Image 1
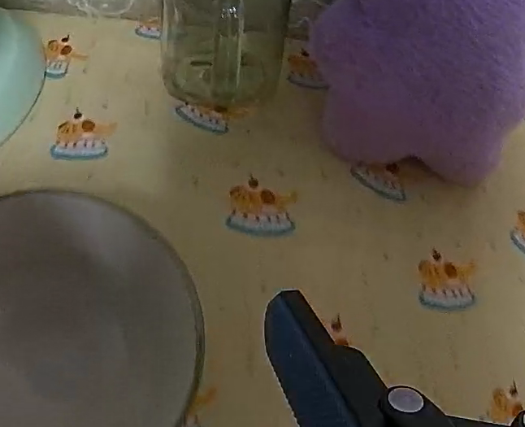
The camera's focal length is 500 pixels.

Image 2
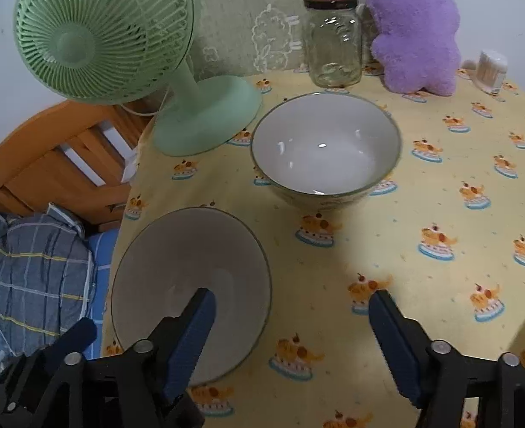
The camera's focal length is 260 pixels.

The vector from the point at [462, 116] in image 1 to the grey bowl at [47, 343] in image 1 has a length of 232 millimetres.
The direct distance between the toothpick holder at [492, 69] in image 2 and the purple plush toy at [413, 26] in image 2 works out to 176 millimetres.
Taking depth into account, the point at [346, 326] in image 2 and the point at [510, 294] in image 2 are 168 millimetres apart.
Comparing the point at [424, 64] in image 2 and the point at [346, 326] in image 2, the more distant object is the point at [424, 64] in image 2.
